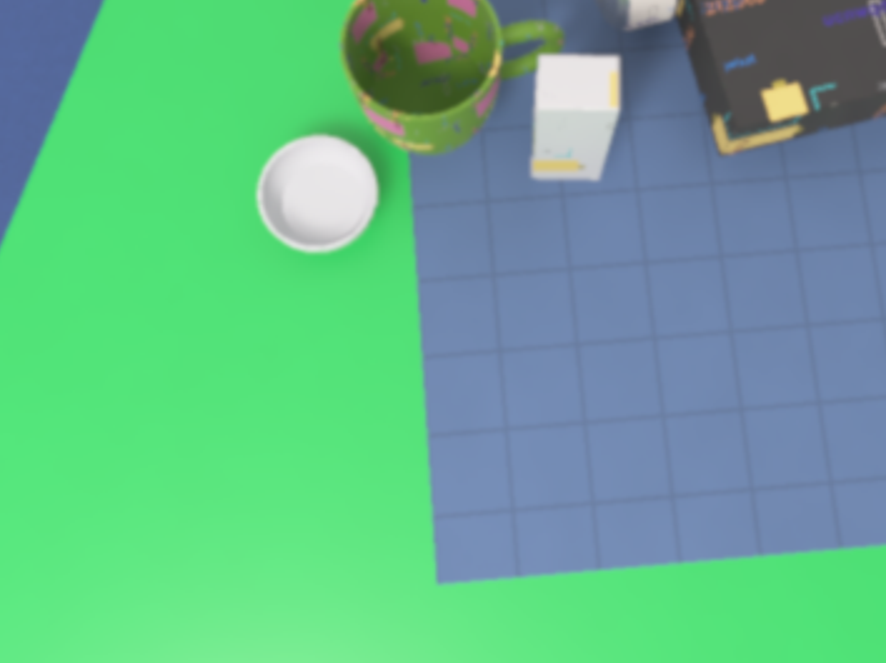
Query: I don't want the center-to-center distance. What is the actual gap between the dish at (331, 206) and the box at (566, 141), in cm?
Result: 8.4
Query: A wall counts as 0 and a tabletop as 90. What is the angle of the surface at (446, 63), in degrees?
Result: 90
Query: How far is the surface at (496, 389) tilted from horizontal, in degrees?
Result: 0
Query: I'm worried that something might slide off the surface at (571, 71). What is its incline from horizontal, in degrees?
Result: 0
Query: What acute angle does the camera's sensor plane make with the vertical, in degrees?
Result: 81
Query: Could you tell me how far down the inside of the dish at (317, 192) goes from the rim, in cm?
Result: 1.9
